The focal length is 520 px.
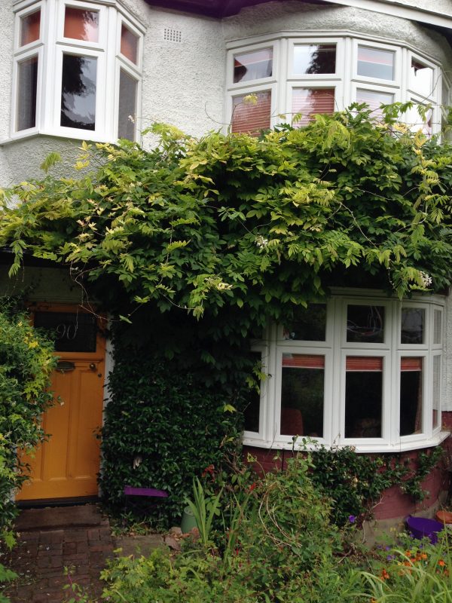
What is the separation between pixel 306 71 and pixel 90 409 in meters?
4.77

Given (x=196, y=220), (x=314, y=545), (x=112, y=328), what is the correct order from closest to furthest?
(x=314, y=545) → (x=196, y=220) → (x=112, y=328)

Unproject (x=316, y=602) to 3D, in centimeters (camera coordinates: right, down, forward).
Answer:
(58, 193, 335)

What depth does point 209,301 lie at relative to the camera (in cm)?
477

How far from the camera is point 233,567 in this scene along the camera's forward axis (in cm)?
372

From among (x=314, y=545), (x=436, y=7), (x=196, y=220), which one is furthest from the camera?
(x=436, y=7)

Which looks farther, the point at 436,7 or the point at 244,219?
the point at 436,7

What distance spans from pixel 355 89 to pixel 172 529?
5309 mm

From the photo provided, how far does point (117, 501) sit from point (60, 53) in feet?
15.9

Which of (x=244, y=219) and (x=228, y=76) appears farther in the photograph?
(x=228, y=76)

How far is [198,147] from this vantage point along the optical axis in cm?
509

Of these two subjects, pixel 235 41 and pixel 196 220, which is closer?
pixel 196 220

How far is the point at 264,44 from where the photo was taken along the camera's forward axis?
21.2ft

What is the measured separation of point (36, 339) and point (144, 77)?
11.6 feet

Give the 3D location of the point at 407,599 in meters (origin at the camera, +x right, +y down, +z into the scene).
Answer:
(1.19, 1.95, 3.42)

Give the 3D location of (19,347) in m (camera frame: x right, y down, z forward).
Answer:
(-1.70, 0.38, 4.30)

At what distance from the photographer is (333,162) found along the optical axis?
5.16 metres

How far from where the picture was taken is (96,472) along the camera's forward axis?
229 inches

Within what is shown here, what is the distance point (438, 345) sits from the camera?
641 cm

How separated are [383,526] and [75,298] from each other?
412 centimetres

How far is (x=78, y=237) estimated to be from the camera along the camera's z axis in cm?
487

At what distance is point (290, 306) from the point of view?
201 inches

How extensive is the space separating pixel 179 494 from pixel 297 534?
1.65m
